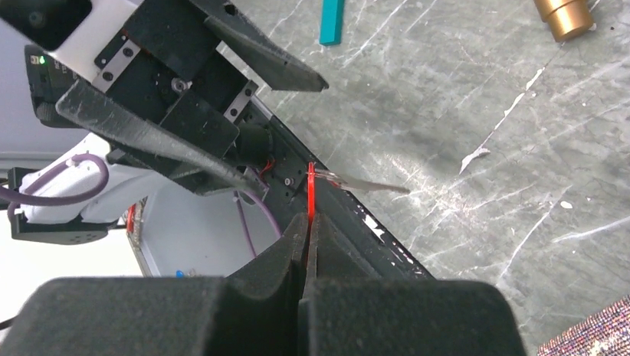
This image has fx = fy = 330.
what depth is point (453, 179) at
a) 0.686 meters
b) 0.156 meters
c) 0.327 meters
c
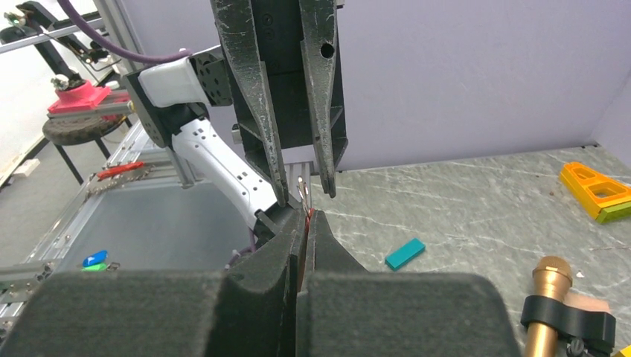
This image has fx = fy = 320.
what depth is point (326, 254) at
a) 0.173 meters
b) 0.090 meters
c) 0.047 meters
b
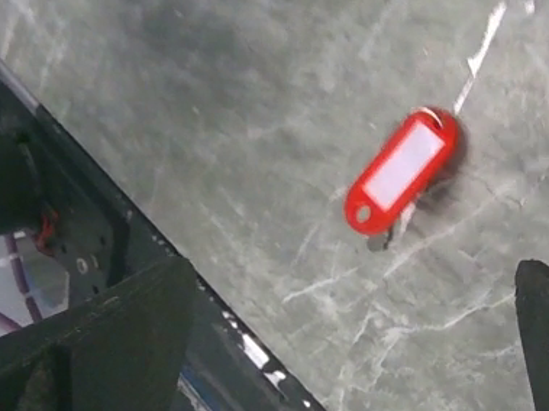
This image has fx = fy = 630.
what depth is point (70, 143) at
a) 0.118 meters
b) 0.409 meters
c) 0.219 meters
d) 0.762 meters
b
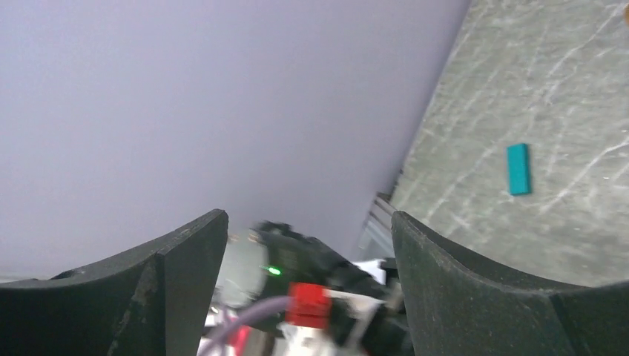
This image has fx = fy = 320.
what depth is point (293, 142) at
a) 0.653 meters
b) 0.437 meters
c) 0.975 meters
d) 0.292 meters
a
